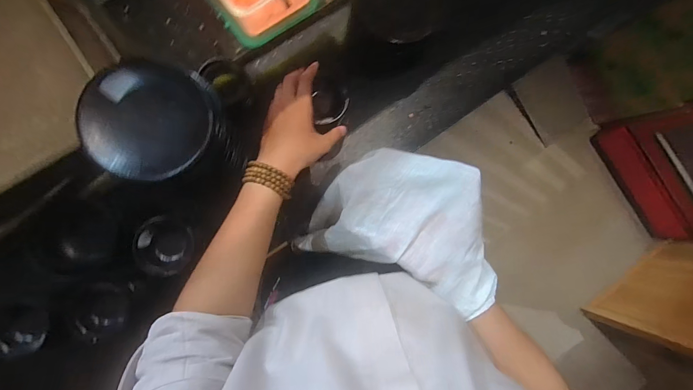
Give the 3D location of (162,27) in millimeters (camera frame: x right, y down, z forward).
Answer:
(-332, -303, 537)

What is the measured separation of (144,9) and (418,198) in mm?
582

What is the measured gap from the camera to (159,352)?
10.53 inches

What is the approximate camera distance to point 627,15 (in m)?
1.300

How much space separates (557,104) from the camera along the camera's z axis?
67.42 inches

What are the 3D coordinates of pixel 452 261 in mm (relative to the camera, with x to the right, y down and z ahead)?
(131, 82, 366)

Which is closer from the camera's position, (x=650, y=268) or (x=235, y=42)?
(x=235, y=42)

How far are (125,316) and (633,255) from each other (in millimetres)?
2146

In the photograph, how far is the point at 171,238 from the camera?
1.412ft

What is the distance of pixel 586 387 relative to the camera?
1.500m

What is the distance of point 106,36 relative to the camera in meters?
0.519

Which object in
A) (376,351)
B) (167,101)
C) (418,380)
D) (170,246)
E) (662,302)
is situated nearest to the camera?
(418,380)

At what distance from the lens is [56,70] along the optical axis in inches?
17.86

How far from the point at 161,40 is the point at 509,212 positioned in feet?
5.781

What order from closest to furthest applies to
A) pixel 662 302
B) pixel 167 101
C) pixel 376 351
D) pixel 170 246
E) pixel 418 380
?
pixel 418 380 → pixel 376 351 → pixel 167 101 → pixel 170 246 → pixel 662 302

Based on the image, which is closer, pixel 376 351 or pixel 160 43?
pixel 376 351

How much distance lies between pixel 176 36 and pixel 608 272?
2072 mm

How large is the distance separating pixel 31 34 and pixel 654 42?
77.99 inches

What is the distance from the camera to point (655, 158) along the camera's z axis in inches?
56.39

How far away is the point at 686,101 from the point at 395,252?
170.0cm

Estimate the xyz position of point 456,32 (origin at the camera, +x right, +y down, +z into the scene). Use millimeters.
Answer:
(242, -359, 656)

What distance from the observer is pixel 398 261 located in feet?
1.265
